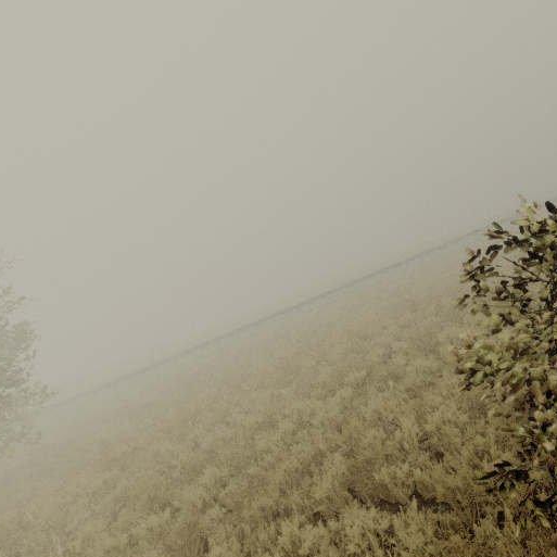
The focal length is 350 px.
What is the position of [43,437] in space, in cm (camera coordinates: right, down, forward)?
(-1129, 764, 1840)

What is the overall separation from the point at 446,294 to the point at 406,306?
5.43 ft

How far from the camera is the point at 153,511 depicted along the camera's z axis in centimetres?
628

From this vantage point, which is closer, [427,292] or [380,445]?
[380,445]

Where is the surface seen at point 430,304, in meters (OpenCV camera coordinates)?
(5.57, 0.94, 12.39)

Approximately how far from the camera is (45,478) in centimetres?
1131

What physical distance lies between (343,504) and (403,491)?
83 centimetres

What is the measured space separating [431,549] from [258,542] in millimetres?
2500

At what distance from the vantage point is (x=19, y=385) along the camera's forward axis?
12359mm

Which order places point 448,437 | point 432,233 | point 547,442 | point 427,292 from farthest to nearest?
point 432,233, point 427,292, point 448,437, point 547,442

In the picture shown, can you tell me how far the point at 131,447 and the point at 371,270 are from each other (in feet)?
96.1

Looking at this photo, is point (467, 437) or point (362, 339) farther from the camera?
point (362, 339)

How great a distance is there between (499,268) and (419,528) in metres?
13.0

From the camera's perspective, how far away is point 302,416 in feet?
25.5

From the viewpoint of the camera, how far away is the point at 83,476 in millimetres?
9045

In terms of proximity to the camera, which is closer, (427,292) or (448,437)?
(448,437)

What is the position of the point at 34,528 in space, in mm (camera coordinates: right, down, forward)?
(-5041, 5172, 8052)

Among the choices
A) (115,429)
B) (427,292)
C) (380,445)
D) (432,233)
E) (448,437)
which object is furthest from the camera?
(432,233)

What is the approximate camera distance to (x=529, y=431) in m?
2.65
